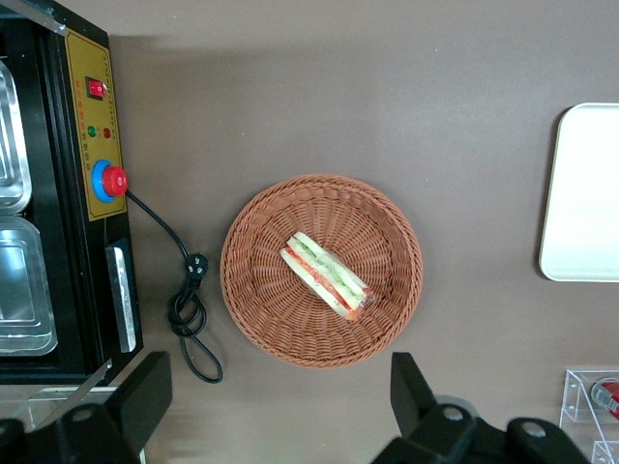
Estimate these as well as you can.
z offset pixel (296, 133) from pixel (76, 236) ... 97 millimetres
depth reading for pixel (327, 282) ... 499 millimetres
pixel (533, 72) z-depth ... 533 millimetres
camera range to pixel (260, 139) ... 560 millimetres
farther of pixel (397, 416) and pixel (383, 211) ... pixel (383, 211)
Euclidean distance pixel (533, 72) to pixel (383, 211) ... 295 millimetres
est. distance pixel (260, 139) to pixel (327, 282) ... 236 millimetres
